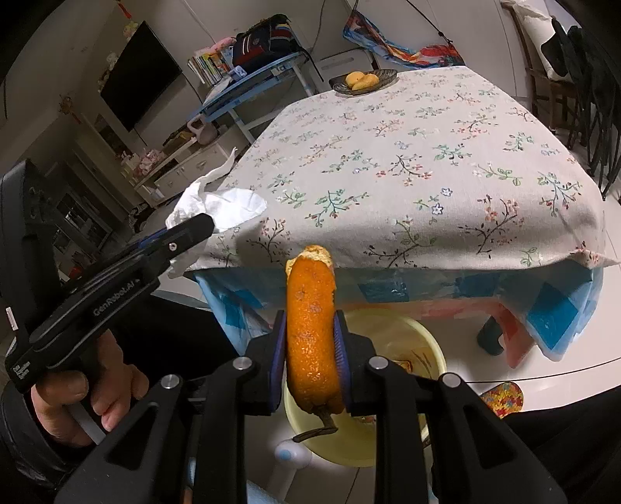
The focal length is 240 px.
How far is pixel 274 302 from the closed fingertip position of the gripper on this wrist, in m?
0.230

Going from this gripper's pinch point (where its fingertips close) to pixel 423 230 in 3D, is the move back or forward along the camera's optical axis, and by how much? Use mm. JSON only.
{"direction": "forward", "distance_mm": 32}

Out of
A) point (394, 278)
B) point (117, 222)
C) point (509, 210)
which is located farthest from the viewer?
point (117, 222)

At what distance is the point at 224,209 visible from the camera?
169 mm

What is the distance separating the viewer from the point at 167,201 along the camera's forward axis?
89.77 inches

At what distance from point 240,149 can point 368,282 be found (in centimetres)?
173.0

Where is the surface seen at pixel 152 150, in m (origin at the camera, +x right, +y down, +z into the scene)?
(-1.593, -1.110, 1.829)

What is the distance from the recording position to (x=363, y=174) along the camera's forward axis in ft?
0.709

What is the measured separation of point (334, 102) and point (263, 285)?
1.304ft

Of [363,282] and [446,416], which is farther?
[363,282]

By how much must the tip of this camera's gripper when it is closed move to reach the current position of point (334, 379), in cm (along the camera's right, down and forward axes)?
(0.9, 1.4, -3.8)

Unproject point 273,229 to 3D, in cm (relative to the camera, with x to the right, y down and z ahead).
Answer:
(-3.6, -2.9, 22.5)

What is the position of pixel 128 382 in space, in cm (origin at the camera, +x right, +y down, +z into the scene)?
(-13.3, 8.9, 11.9)

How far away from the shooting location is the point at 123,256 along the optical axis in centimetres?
14.1

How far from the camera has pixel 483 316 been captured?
1.409 feet

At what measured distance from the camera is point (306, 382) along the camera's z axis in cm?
9.0

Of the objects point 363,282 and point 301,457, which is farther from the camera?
point 301,457

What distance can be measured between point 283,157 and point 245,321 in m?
0.281

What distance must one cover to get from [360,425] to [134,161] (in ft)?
10.868

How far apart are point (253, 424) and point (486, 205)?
0.661m

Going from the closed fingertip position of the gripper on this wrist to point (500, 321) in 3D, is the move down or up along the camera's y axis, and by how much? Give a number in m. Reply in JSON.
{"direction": "down", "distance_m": 0.058}

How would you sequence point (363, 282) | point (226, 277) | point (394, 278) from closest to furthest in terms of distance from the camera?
point (394, 278), point (363, 282), point (226, 277)

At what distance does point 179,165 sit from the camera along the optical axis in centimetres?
174.0

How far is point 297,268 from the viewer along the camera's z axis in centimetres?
12.3

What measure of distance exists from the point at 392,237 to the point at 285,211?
108 mm

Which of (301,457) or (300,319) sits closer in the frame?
(300,319)

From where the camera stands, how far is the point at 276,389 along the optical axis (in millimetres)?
72
